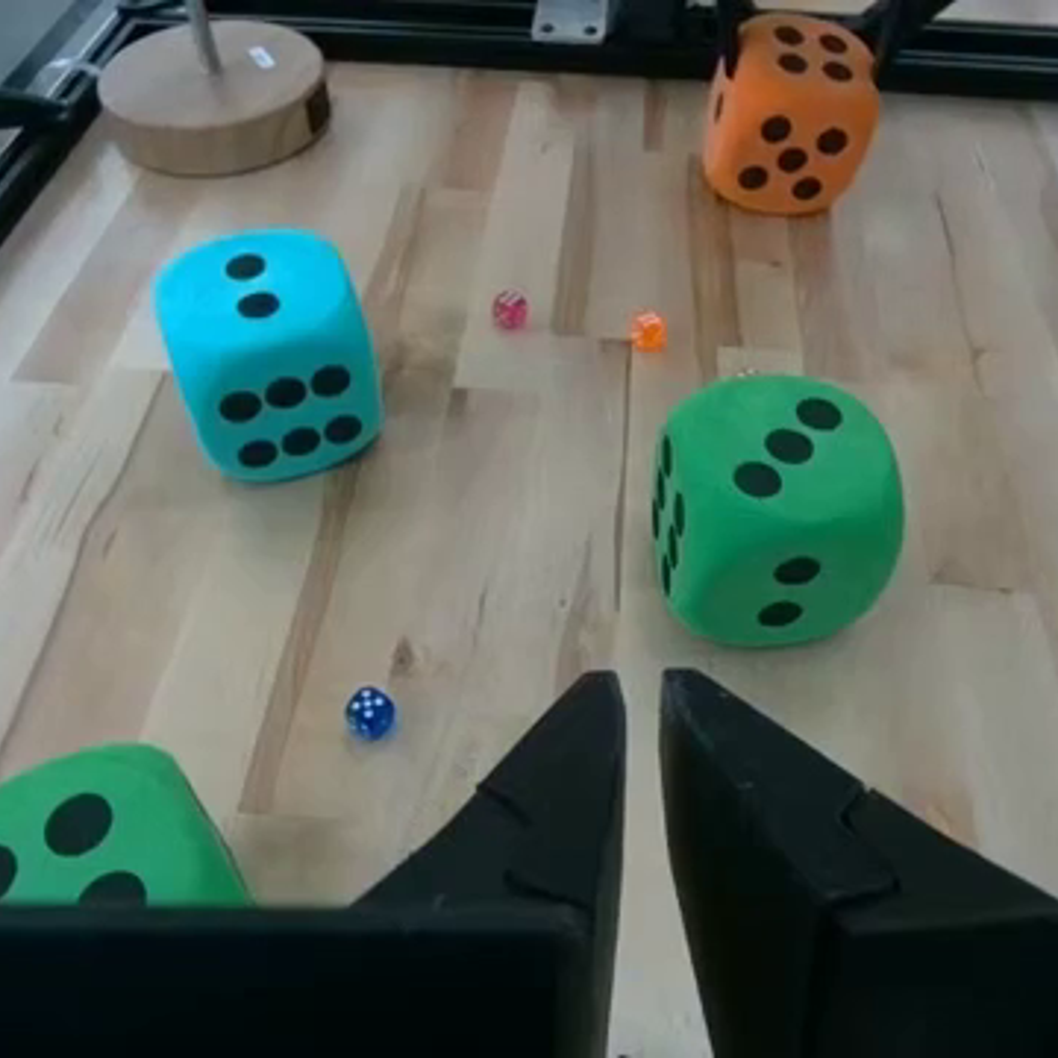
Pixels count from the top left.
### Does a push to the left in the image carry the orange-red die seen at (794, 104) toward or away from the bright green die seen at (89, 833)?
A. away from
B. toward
B. toward

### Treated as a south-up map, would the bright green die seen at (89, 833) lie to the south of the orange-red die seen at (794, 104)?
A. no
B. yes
A. no

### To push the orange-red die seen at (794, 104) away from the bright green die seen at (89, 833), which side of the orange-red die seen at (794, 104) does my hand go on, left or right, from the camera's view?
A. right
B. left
B. left

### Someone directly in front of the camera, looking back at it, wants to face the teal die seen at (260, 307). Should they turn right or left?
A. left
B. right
B. right

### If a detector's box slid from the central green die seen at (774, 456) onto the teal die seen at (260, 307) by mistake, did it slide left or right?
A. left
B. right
A. left

